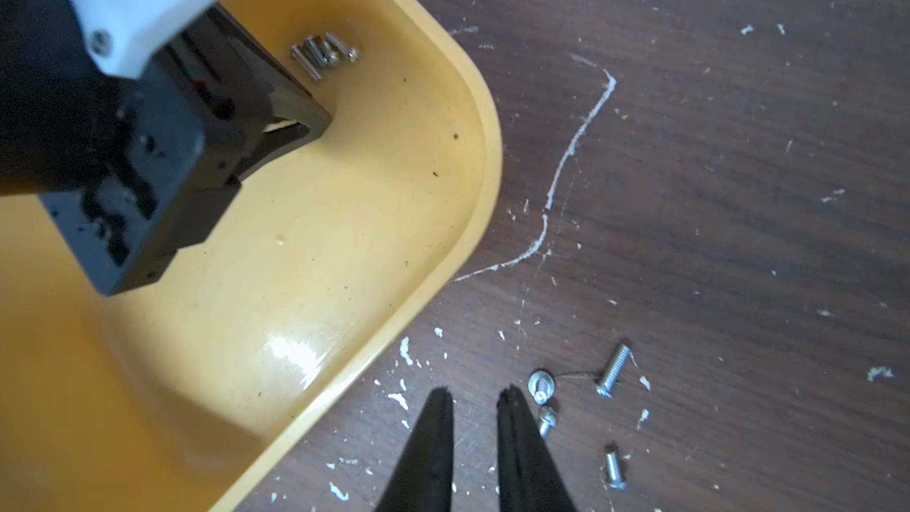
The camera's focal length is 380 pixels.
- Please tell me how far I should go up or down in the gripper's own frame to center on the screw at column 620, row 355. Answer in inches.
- 1.8 in down
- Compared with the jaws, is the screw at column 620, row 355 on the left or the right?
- right
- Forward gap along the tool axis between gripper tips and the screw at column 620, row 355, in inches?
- 2.4 in
